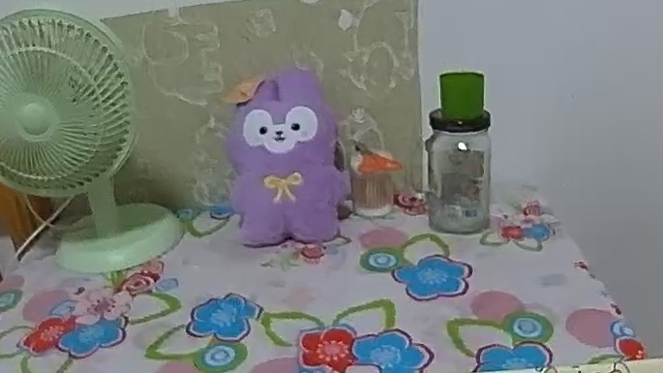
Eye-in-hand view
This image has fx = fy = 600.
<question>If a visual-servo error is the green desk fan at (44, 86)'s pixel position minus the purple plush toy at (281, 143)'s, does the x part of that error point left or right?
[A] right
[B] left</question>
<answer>B</answer>
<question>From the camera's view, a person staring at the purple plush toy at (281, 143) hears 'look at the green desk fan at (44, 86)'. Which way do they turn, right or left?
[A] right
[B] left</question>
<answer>B</answer>
